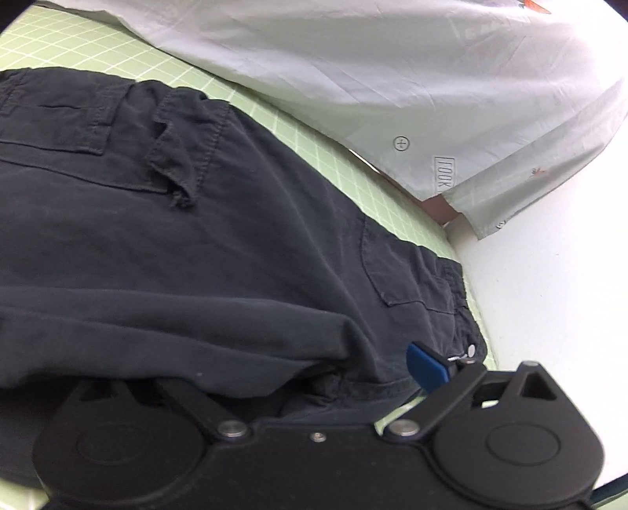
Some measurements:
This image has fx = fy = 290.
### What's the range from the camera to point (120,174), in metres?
0.139 metres

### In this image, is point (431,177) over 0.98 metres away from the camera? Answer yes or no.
no

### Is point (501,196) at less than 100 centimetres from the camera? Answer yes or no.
yes

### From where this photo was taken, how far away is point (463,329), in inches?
12.8 inches

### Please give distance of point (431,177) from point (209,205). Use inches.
17.5 inches

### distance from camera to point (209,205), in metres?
0.166 metres

